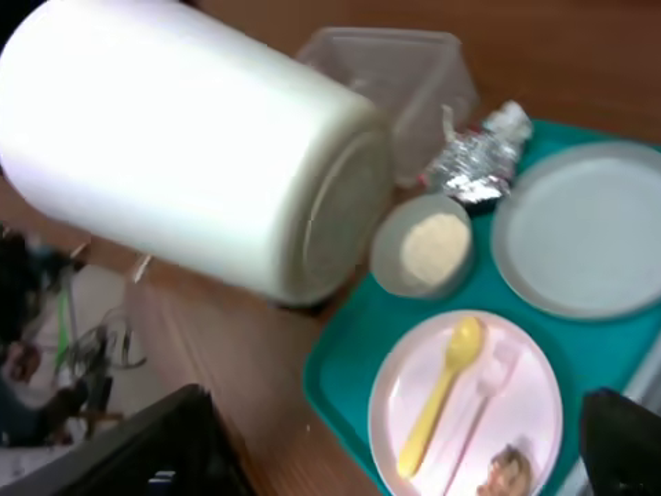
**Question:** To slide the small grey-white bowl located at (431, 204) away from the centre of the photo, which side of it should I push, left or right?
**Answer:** left

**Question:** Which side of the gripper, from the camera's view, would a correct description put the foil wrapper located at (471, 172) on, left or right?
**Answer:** right

